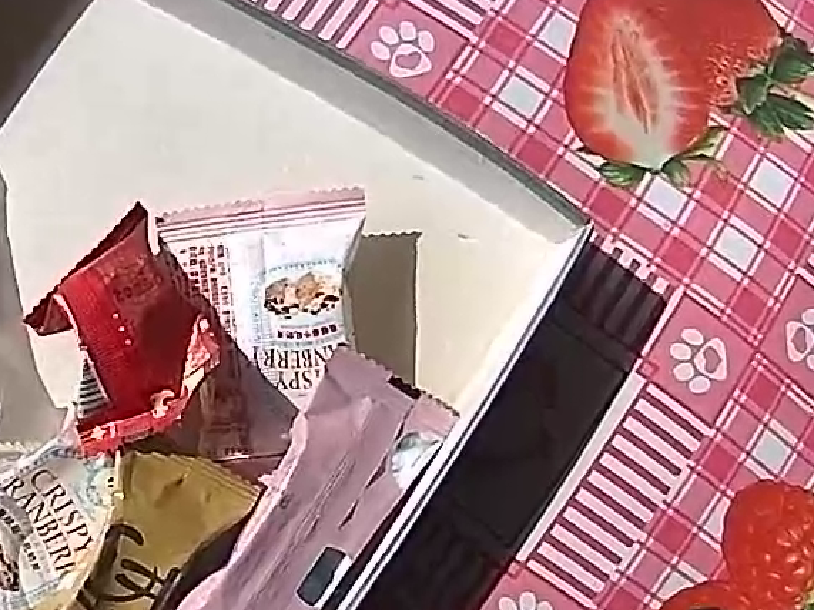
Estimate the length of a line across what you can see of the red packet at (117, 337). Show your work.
Real size ≈ 5.0 cm
Edges: (74, 267), (171, 425)
Size in pixels = √((171 - 74)² + (425 - 267)²) = 185 px
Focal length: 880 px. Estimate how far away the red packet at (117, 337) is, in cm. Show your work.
Distance from the camera = focal length · real size / size in pixels = 880 · 5.0 / 185 = 23.8 cm
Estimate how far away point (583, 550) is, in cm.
25.6
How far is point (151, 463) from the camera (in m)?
0.24
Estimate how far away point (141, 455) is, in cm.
23.9
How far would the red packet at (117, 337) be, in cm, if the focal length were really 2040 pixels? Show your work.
Distance from the camera = focal length · real size / size in pixels = 2040 · 5.0 / 185 = 55.1 cm
